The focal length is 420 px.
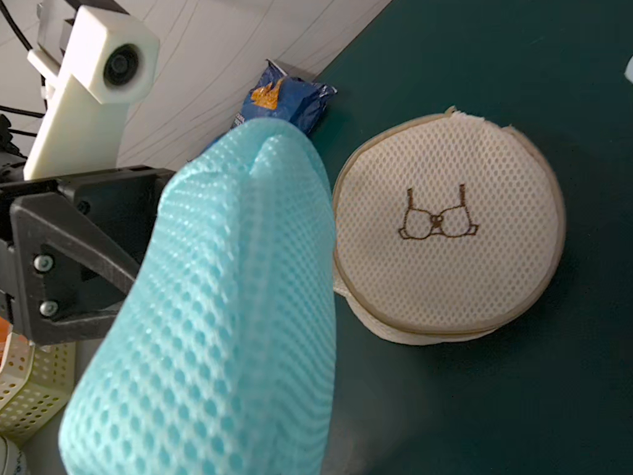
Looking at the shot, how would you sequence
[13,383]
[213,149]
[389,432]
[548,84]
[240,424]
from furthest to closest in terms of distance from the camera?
[13,383]
[548,84]
[389,432]
[213,149]
[240,424]

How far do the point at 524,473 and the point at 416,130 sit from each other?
22.9cm

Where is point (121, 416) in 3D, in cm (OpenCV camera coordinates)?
(-3.4, 2.9, 6.6)

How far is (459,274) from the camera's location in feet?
1.048

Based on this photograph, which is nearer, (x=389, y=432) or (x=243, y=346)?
(x=243, y=346)

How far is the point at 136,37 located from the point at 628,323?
331 mm

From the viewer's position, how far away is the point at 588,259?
0.340 meters

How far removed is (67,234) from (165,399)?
0.113m

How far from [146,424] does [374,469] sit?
0.302 metres

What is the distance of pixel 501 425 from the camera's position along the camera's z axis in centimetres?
30.5

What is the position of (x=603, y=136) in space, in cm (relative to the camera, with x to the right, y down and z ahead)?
(22.2, -7.3, 38.8)

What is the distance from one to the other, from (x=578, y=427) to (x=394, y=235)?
0.158m

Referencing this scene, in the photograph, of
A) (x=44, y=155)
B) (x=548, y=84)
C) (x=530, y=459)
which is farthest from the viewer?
(x=548, y=84)

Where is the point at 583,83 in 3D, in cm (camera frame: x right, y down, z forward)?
(22.6, -12.3, 42.3)

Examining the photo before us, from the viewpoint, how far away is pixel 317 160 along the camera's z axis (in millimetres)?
130

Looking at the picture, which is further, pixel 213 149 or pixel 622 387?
pixel 622 387

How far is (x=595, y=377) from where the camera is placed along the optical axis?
0.977ft

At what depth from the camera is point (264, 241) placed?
0.299ft

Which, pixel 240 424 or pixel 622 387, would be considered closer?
pixel 240 424

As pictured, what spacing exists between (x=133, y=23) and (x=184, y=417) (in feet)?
0.538

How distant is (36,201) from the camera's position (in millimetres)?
156

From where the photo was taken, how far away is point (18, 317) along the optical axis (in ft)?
0.538

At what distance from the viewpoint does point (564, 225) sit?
1.043 ft
